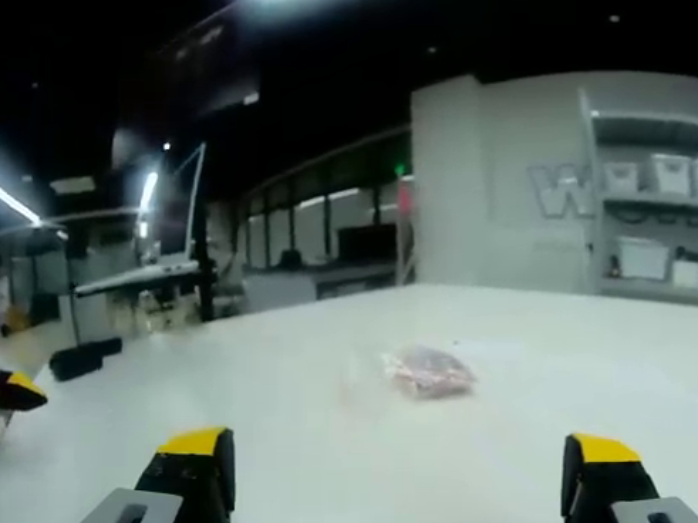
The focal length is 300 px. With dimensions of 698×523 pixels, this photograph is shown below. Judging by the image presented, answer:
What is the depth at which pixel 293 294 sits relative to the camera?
2.306 m

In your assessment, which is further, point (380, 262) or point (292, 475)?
point (380, 262)

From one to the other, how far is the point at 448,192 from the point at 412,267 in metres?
0.775

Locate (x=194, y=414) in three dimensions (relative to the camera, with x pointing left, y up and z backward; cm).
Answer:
(15.0, -13.4, -22.7)

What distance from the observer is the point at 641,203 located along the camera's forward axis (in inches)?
50.19

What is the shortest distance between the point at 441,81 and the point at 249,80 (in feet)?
8.889

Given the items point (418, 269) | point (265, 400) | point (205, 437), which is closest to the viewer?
point (205, 437)

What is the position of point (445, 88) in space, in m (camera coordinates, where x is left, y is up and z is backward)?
(-0.863, 1.722, -2.484)

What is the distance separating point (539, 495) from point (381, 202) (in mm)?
3782

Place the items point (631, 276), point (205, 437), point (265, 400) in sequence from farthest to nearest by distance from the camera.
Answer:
point (631, 276)
point (265, 400)
point (205, 437)

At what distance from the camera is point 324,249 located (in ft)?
14.611

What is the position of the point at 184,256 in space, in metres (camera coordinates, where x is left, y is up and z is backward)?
(0.326, 0.018, -0.529)

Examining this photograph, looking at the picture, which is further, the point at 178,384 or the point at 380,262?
the point at 380,262

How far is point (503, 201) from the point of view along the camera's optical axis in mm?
2380

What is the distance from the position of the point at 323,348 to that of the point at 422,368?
188 millimetres

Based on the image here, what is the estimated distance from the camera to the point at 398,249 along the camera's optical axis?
9.133 feet

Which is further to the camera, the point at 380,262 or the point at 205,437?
the point at 380,262

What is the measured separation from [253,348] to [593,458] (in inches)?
17.19

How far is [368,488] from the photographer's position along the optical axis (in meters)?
0.140

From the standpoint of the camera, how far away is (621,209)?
159.7 centimetres

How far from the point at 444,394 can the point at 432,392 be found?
0.055ft

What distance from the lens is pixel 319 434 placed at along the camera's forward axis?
20.4 centimetres

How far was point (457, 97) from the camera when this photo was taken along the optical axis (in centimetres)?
241.4
